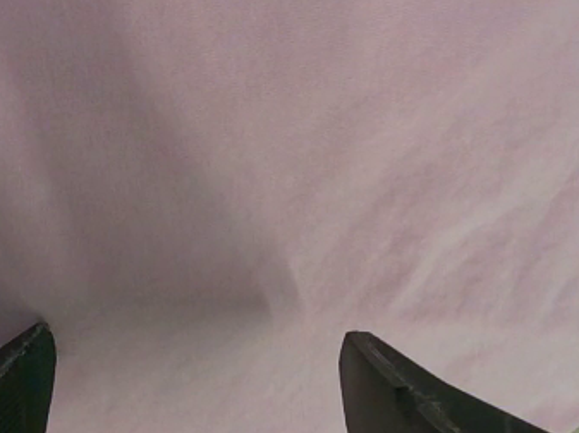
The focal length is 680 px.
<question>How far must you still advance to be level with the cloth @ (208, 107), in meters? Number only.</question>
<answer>0.037</answer>
